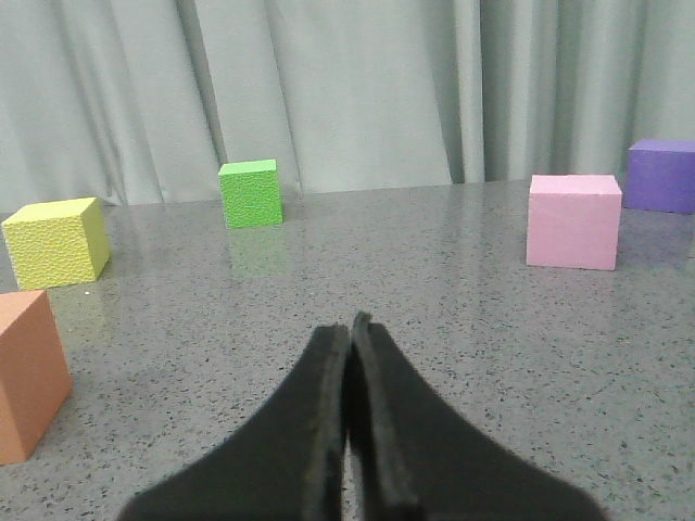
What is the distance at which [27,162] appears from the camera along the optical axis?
2.286 feet

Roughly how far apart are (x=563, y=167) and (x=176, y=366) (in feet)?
1.92

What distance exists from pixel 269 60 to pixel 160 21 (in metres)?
0.14

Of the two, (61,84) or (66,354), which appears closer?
(66,354)

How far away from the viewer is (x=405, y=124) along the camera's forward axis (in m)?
0.67

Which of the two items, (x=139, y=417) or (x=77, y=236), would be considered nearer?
(x=139, y=417)

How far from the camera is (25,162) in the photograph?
0.70m

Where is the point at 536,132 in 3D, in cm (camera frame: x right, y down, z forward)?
(24.6, -13.5, 69.7)

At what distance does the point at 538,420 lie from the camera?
0.25 metres

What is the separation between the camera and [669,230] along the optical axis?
1.546ft

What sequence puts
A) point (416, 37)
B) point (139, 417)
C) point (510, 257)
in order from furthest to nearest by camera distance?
point (416, 37) > point (510, 257) > point (139, 417)

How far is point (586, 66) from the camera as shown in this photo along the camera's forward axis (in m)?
0.66

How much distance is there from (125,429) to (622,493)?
8.84 inches

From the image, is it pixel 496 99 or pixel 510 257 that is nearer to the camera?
pixel 510 257

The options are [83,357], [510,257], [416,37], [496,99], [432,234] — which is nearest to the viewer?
[83,357]

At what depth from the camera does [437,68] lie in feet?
2.17

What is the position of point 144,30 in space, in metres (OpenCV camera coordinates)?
(-0.241, -0.244, 0.637)

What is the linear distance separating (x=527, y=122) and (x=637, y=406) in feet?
1.60

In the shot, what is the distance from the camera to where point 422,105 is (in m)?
0.67

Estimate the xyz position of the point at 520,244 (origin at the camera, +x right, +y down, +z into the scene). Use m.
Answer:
(0.151, 0.007, 0.467)

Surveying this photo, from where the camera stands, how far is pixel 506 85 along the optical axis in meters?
0.68

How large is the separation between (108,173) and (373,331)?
26.80 inches

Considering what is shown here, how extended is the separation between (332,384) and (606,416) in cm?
21.0
